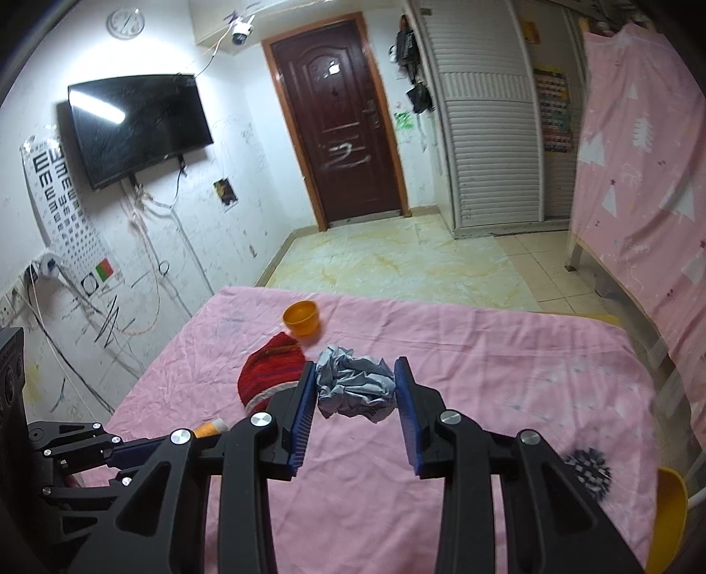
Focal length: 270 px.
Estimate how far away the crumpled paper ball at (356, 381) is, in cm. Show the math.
Physical span: about 2.6 cm
Endpoints: (353, 417), (359, 356)
Span in pixels = sqrt((359 - 353)^2 + (417 - 356)^2) = 61 px
Depth = focal length * physical span / span in pixels = 270 * 2.6 / 61 = 11.5 cm
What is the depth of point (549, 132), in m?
1.294
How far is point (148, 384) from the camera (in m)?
0.277
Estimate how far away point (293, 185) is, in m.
2.353
